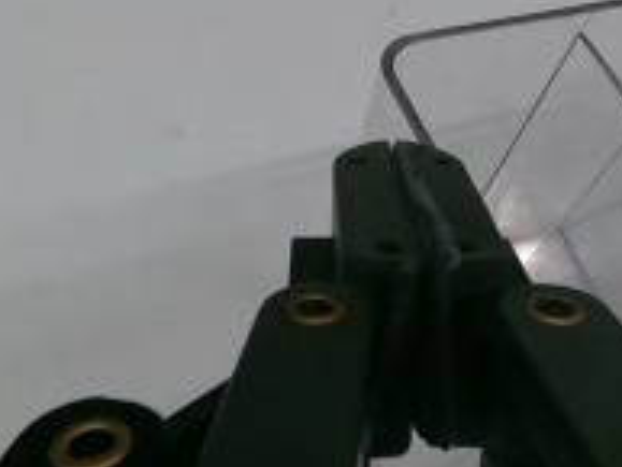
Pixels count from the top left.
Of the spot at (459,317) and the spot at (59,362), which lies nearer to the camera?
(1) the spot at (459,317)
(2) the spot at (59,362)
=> 1
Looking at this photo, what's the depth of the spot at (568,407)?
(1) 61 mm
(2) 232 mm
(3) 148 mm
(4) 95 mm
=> 1
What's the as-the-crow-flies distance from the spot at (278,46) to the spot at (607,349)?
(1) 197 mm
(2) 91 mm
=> 1
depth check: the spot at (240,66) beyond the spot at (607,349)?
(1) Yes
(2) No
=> 1
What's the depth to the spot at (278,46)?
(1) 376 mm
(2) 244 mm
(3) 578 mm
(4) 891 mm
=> 2
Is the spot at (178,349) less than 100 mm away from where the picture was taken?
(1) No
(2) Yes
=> 1
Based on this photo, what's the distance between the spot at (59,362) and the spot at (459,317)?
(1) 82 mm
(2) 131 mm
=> 2
